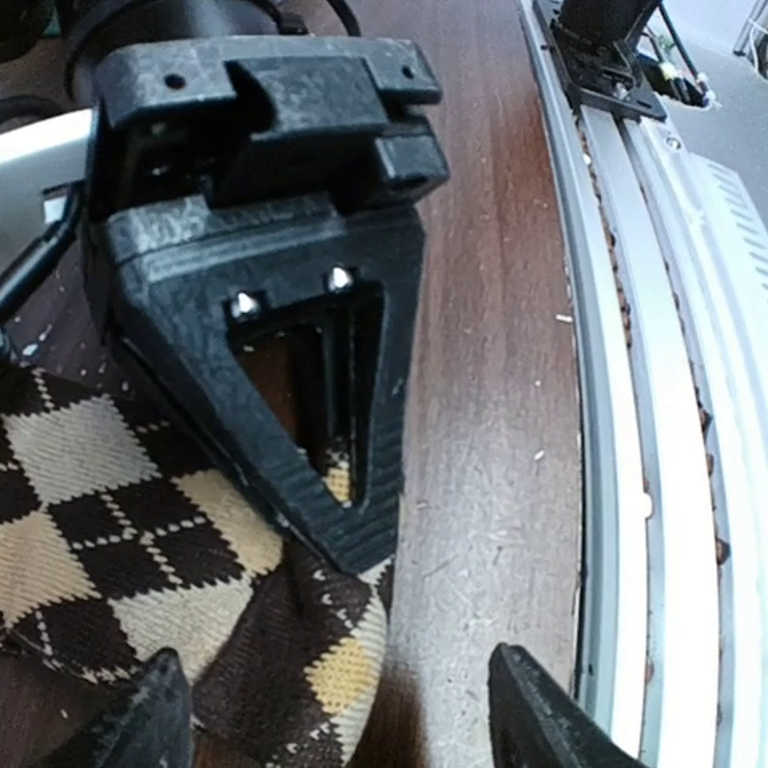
What would it take, sideways and vertically, for the arm to point at the argyle cloth @ [47, 523] (millimeters)? Number only. Positive means right and down.
-77, -4
Estimate how far from the lens the argyle cloth @ [47, 523] is. Measure in millimeters. Number only.
126
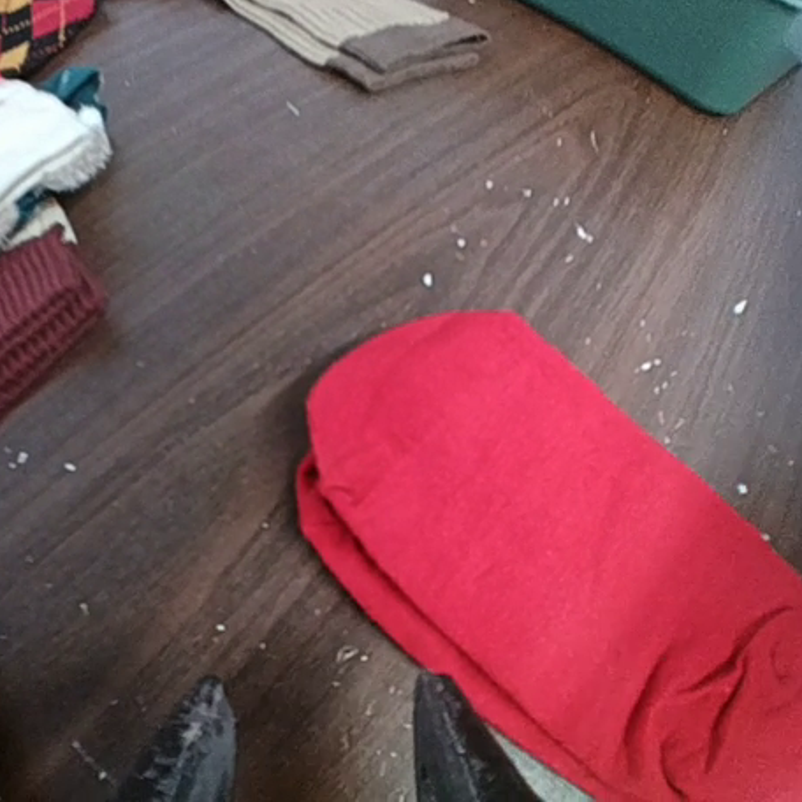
What would it take, sideways and vertically, for the arm to point at the green tray @ [716, 27] (millimeters)? Number only. Count right and down as positive.
+189, -164
Estimate how far from the lens the red sock @ [544, 556] is. Measure in millimeters. Number only.
129
